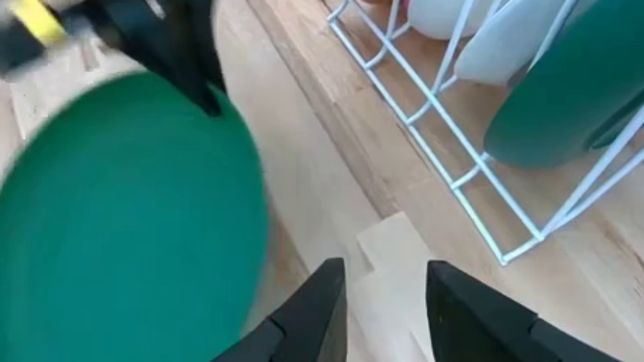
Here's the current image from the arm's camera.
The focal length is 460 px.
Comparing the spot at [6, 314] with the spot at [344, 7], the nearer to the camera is the spot at [6, 314].
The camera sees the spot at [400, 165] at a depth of thirty-eight centimetres.
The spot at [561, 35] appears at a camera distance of twenty centimetres.
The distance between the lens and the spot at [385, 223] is thirty-six centimetres.
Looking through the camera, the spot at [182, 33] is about twenty-seven centimetres away.
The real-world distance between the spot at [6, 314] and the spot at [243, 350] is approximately twenty-seven centimetres.
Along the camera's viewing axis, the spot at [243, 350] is six centimetres out.
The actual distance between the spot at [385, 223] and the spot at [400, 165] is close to five centimetres.
